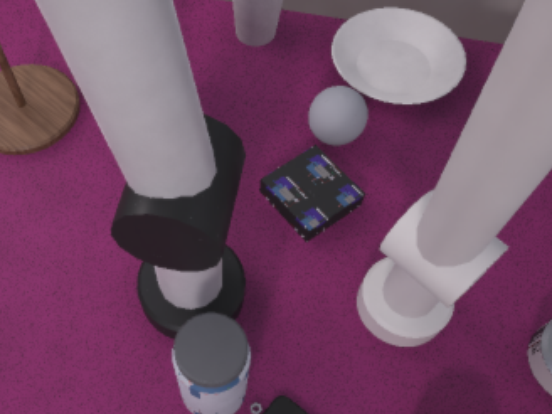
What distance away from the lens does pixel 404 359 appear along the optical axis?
57.6 cm

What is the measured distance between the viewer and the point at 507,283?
63.0cm

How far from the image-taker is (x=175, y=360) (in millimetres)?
425

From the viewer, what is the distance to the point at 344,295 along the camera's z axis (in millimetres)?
607

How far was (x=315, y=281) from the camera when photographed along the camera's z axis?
0.612 metres

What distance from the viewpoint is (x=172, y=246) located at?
16.06 inches

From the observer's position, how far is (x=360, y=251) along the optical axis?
636 mm

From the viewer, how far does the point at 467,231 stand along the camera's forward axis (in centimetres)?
40.0

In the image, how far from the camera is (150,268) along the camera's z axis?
56.6 cm
